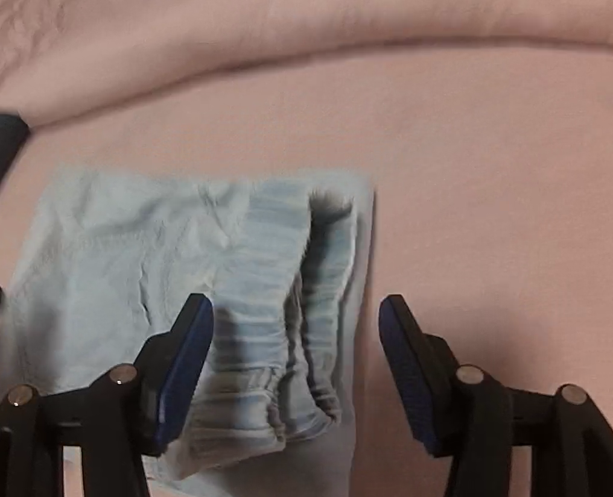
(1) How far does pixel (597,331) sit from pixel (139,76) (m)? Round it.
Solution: 0.46 metres
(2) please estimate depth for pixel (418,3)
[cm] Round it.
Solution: 25 centimetres
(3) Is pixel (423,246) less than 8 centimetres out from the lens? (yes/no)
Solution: no
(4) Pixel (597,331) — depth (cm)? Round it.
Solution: 15 centimetres
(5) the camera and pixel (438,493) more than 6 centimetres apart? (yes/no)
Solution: yes
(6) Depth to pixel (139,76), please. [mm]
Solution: 345 millimetres
